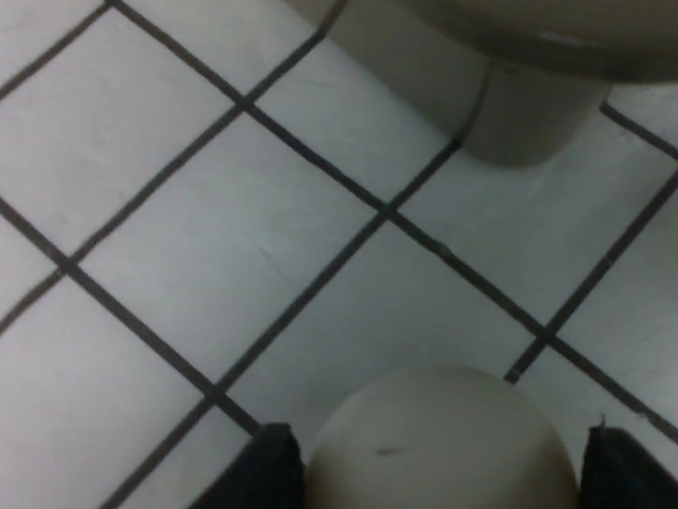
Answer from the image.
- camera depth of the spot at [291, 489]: 4.2 in
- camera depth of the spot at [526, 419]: 4.3 in
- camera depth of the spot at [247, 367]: 5.9 in
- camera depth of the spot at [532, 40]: 3.0 in
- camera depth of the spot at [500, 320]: 6.0 in
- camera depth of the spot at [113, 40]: 7.2 in
